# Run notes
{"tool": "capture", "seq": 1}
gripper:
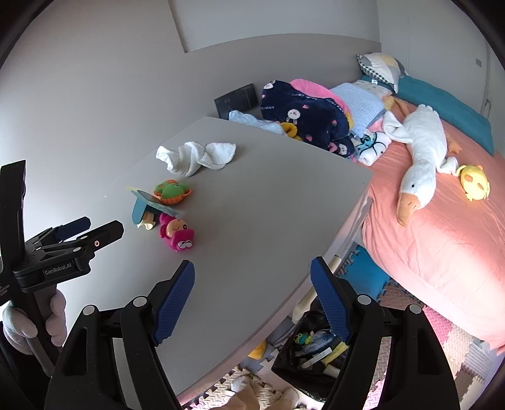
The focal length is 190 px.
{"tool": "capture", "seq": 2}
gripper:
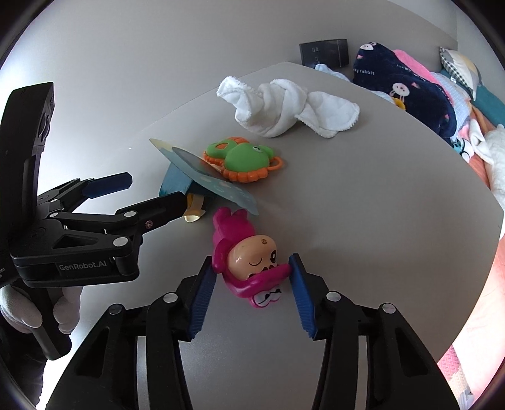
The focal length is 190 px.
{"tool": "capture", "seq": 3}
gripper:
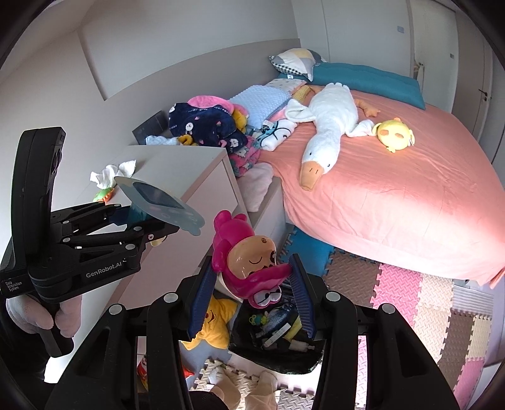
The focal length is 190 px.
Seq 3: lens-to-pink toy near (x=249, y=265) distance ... 0.103 m
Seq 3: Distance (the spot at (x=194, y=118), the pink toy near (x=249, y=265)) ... 0.674 m
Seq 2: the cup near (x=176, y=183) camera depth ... 0.134 m
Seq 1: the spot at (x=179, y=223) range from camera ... 0.236 m
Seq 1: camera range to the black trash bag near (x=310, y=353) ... 0.626 m
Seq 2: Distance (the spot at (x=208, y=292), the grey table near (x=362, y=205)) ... 0.128 m
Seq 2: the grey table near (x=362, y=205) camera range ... 0.136 m
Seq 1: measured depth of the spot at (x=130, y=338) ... 0.050 m
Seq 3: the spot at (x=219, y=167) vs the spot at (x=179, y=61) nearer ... the spot at (x=219, y=167)
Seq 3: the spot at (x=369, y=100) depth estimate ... 1.083 m
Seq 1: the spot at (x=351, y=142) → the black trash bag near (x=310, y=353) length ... 0.825 m
